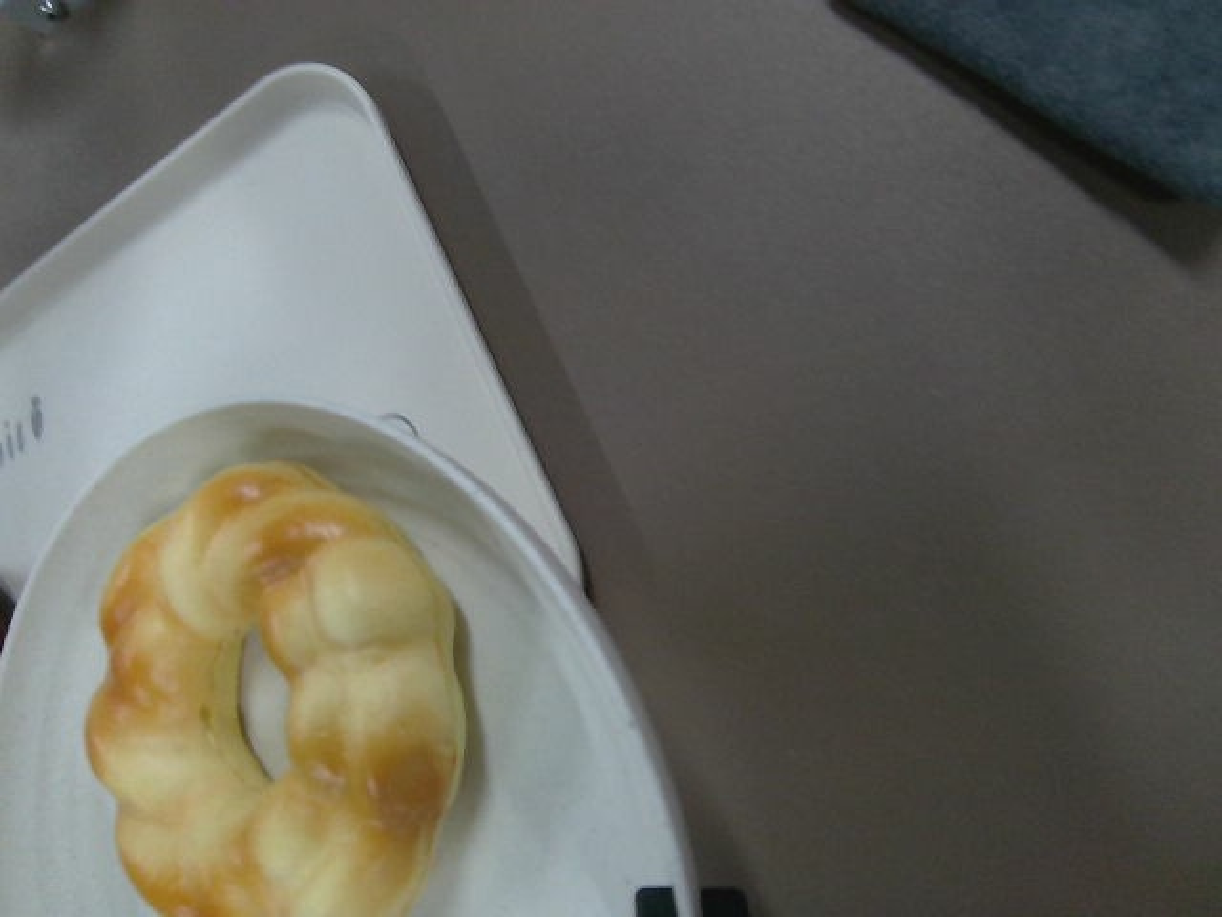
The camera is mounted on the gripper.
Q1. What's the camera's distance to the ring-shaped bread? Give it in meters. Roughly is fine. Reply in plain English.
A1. It's about 0.18m away.

